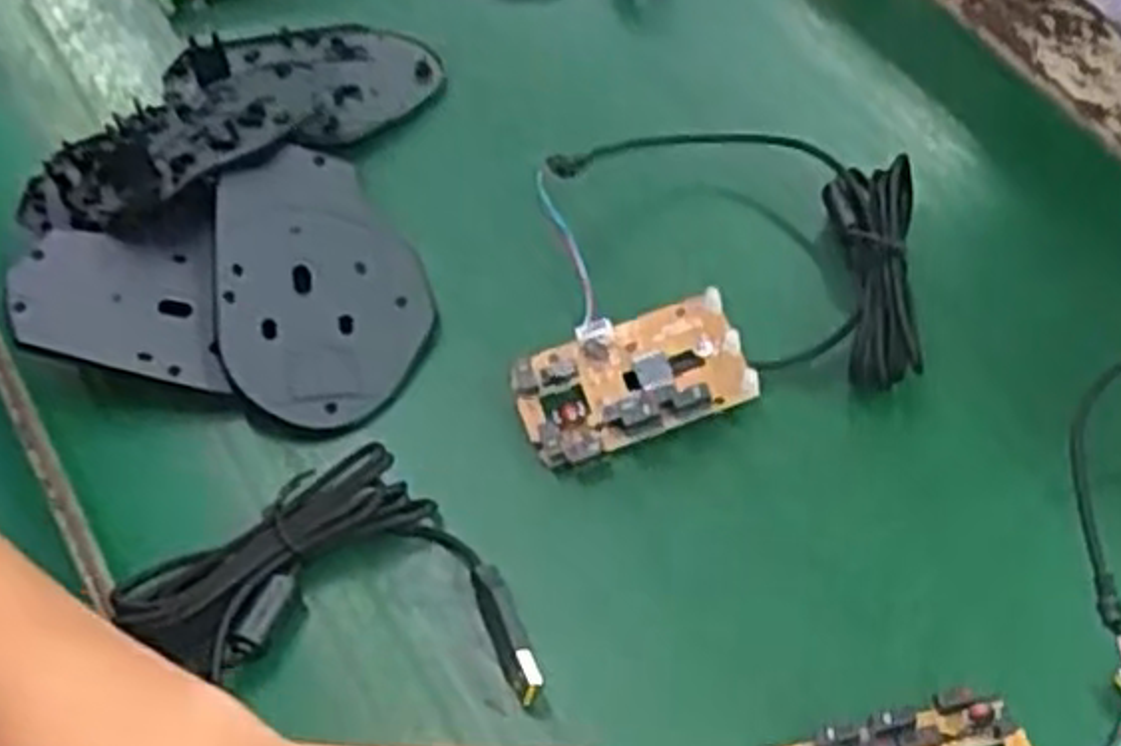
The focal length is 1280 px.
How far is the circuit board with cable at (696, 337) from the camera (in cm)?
45.2
